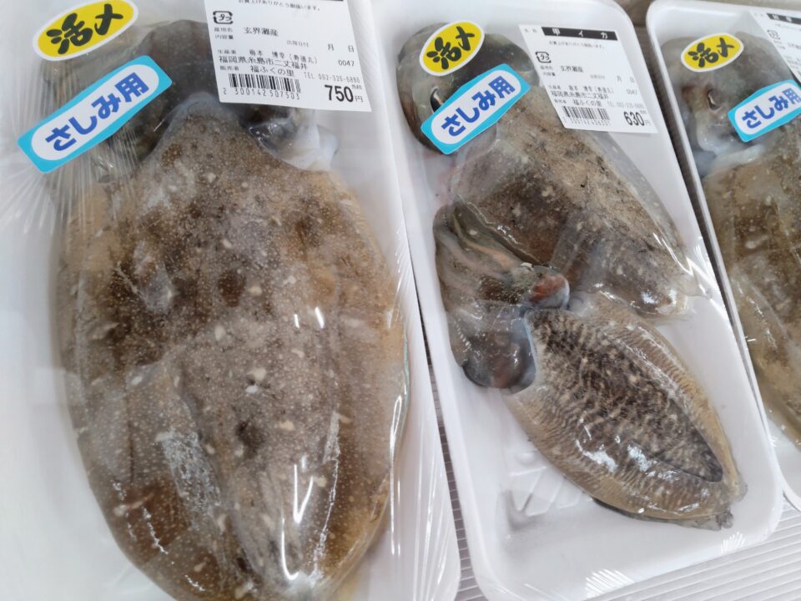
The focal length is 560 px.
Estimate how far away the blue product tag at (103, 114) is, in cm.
18.4
